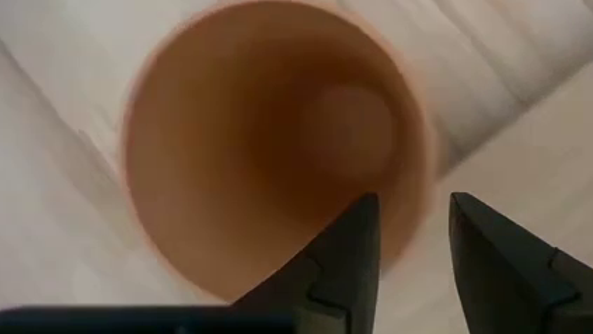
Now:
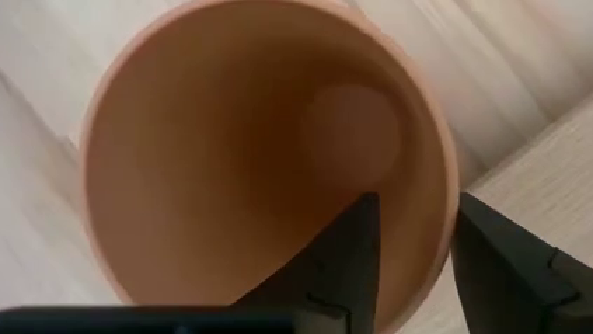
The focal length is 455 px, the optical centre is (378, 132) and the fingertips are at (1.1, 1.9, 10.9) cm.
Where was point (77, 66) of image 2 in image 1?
[98, 64]
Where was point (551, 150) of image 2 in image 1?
[521, 133]
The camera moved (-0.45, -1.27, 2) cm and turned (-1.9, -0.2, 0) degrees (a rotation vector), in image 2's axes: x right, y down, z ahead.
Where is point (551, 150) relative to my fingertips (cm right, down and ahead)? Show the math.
In image 1: (521, 133)
Lens distortion: small
Corrected for the turn = (521, 133) rotated by (1.9, 0.2, 0) degrees = (523, 118)
Shift in y = 118 − 150 = -32 px
Pixels from centre = 118 − 132 = -14 px
Depth = (focal length × move down − pixels from centre × move ahead) ÷ shift = (455 × (-1.27) − (-14) × 2) ÷ (-32) = (-577.85 − (-28)) ÷ (-32) = -549.85 ÷ (-32) = 17.2 cm
Right of the camera = (x − centre x) × depth ÷ focal length = (551 − 378) × 17.2 ÷ 455 = 6.5 cm
Down from the camera = (y − centre y) × depth ÷ focal length = (150 − 132) × 17.2 ÷ 455 = 0.7 cm
Offset = (right, down, depth) − fingertips = (6.5, 0.7, 17.2) − (1.1, 1.9, 10.9) = (5.4, -1.2, 6.3) cm
Between the fingers? no
